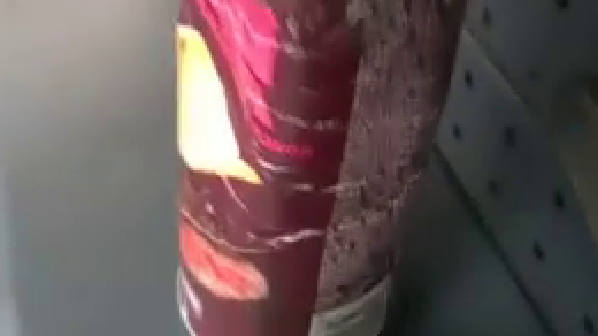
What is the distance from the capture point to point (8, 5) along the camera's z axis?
327mm

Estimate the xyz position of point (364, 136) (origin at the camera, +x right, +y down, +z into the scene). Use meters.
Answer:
(0.012, -0.006, 0.147)

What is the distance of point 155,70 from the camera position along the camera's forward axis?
30.7cm

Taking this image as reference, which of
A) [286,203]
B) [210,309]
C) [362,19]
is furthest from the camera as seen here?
[210,309]

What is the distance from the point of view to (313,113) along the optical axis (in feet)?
0.46

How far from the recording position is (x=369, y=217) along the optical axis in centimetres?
16.9

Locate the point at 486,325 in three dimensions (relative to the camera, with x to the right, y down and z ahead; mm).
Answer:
(56, 48, 242)

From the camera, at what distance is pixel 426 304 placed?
247 mm

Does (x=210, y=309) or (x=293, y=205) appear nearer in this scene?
(x=293, y=205)

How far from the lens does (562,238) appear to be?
0.22 meters

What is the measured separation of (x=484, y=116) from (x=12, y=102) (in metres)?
0.18

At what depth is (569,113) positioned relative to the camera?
0.398ft

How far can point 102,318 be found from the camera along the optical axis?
24.2 cm

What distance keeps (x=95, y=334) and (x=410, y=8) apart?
16.1 cm

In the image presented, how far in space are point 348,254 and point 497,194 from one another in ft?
0.29

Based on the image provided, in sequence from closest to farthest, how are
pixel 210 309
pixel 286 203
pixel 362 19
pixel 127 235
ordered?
pixel 362 19, pixel 286 203, pixel 210 309, pixel 127 235

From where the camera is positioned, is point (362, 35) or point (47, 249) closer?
point (362, 35)

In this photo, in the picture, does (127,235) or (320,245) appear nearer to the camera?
(320,245)

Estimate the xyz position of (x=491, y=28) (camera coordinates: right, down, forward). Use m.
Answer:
(0.057, -0.042, 0.231)

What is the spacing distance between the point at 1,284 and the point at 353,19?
177 mm

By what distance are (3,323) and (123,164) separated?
71mm

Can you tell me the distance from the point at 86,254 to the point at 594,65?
168 mm

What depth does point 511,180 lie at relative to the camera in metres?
0.24
